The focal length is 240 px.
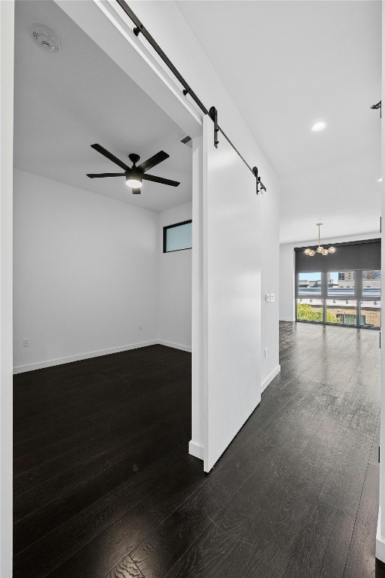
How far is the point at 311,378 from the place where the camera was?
3.19 m

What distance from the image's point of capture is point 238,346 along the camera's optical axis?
6.53 feet

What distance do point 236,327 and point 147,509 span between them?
4.08 feet

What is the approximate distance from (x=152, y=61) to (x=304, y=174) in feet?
9.73

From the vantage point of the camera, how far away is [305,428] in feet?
6.76

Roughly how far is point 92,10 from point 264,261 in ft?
7.86

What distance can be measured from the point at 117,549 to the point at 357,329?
8.08 metres

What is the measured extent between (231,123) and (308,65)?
2.05 feet

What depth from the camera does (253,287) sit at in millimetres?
2330

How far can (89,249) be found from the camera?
419 centimetres

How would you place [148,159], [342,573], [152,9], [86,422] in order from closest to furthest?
[342,573], [152,9], [86,422], [148,159]

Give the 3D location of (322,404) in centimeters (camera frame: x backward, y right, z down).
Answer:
(-248, 133, 118)

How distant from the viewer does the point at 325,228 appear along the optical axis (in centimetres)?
666

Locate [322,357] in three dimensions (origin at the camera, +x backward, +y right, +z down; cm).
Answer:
(-417, 225, 119)

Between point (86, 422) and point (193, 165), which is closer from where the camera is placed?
point (193, 165)

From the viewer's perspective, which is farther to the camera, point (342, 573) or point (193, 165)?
point (193, 165)

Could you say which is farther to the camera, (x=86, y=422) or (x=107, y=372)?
(x=107, y=372)

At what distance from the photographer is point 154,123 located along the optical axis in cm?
241

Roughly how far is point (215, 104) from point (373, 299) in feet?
25.5

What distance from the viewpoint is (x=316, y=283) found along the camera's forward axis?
328 inches

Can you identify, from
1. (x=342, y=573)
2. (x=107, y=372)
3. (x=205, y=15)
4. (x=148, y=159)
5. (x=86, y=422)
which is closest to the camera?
(x=342, y=573)

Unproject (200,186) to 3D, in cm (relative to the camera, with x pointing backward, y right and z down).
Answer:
(-166, 5, -71)

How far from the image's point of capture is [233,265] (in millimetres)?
1908
